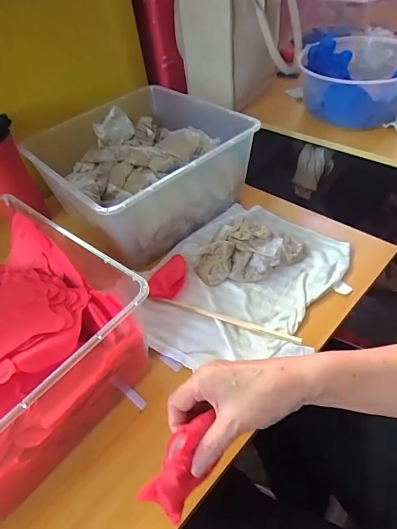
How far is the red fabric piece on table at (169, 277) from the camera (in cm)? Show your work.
Edges: (185, 260), (149, 296)
Physical span ≈ 7.5 cm
Span in pixels = sqrt((185 - 149)^2 + (296 - 260)^2) = 51 px
Focal length ≈ 380 px
Depth = focal length * physical span / span in pixels = 380 * 7.5 / 51 = 55.9 cm
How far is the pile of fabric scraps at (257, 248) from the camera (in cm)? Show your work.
Edges: (206, 284), (299, 240)
Physical span ≈ 15.4 cm
Span in pixels = sqrt((299 - 206)^2 + (284 - 240)^2) = 103 px
Depth = focal length * physical span / span in pixels = 380 * 15.4 / 103 = 56.8 cm
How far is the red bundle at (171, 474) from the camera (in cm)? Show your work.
Edges: (214, 411), (157, 504)
Physical span ≈ 9.5 cm
Span in pixels = sqrt((214 - 157)^2 + (504 - 411)^2) = 109 px
Depth = focal length * physical span / span in pixels = 380 * 9.5 / 109 = 33.1 cm
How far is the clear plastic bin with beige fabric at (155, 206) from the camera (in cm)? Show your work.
Edges: (88, 239), (254, 118)
Physical span ≈ 35.6 cm
Span in pixels = sqrt((254 - 88)^2 + (239 - 118)^2) = 205 px
Depth = focal length * physical span / span in pixels = 380 * 35.6 / 205 = 66.0 cm
